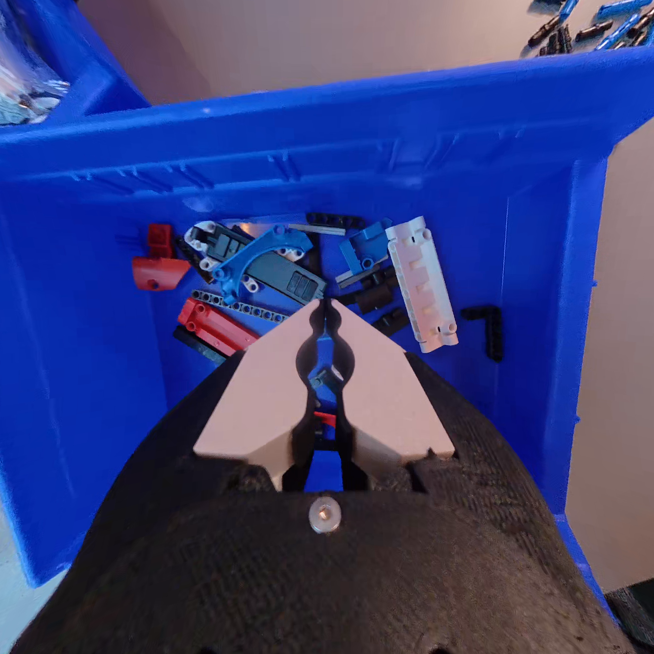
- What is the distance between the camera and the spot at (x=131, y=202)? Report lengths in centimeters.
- Roughly 16.0 centimeters.
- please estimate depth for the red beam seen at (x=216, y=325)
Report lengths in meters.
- Estimated at 0.211 meters.
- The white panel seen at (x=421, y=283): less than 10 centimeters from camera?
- no
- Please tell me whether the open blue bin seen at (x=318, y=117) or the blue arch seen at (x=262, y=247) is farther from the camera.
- The blue arch sits farther back.
